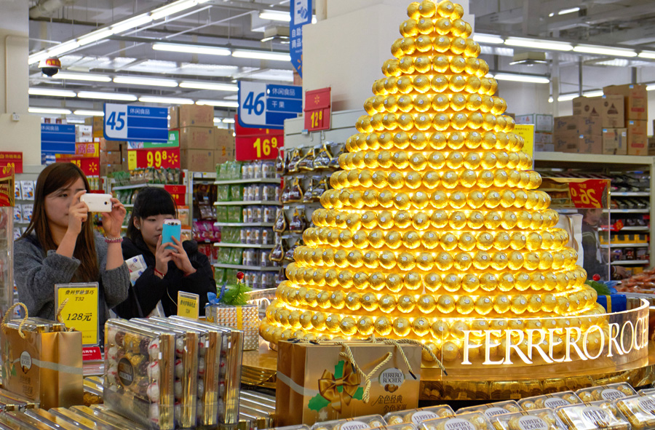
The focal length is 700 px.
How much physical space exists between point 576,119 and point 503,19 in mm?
6521

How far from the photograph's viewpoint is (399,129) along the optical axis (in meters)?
2.75

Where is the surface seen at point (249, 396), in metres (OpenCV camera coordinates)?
(-0.24, 0.56, 2.16)

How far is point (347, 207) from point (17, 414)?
1.41m

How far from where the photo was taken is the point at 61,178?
2.63 m

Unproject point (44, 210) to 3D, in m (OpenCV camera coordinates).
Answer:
(-1.06, -0.02, 2.63)

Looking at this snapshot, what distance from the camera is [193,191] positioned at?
10.7 metres

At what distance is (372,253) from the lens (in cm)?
255

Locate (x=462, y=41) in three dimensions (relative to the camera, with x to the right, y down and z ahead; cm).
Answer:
(54, -70, 281)

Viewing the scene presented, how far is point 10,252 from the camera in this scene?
2.32 metres

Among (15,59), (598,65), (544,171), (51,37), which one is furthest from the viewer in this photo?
(598,65)

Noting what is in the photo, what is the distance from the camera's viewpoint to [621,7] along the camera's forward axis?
14.0 meters

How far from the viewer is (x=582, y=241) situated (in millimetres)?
5215

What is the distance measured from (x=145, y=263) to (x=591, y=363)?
2031mm

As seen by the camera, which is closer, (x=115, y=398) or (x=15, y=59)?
(x=115, y=398)

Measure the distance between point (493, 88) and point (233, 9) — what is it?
13.1 metres

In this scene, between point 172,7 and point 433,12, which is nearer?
point 433,12

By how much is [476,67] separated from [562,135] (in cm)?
710

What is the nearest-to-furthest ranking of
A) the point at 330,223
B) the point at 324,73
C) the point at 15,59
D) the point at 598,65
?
1. the point at 330,223
2. the point at 324,73
3. the point at 15,59
4. the point at 598,65

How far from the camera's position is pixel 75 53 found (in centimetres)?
1716

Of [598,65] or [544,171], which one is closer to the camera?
[544,171]

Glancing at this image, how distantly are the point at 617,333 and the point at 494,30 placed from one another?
11917 millimetres

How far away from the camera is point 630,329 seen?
257cm
